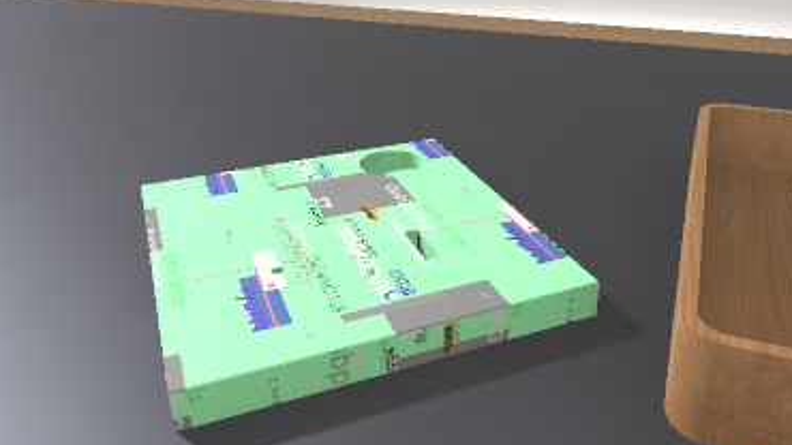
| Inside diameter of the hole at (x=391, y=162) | 3.1 cm |
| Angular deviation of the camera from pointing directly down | 61° |
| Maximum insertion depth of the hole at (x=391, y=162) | 0.8 cm |
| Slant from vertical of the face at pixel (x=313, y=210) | 90° |
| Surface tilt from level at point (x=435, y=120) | 0° |
